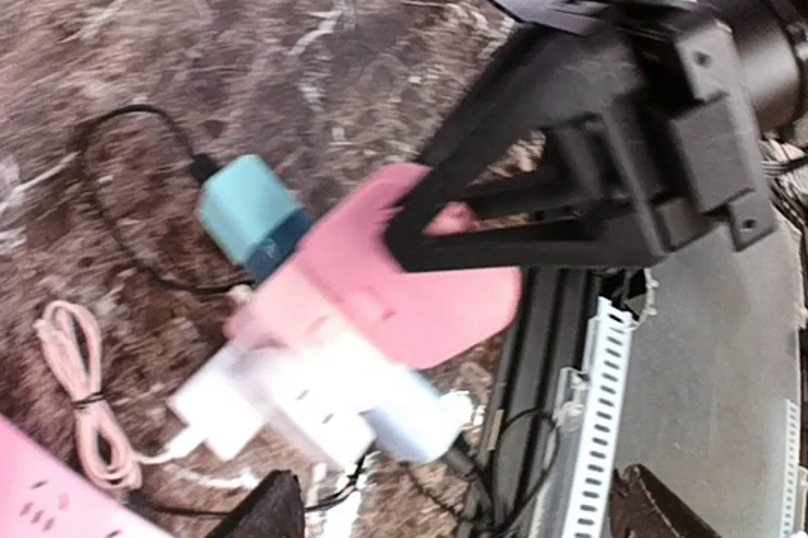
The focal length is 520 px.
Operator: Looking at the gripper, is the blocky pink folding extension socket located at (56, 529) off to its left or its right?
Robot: left
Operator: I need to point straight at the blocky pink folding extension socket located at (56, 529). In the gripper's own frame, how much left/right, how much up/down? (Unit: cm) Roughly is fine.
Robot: 18 centimetres to the left, 10 centimetres down
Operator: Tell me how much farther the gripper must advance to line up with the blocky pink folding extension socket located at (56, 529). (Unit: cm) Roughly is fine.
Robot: 2 centimetres
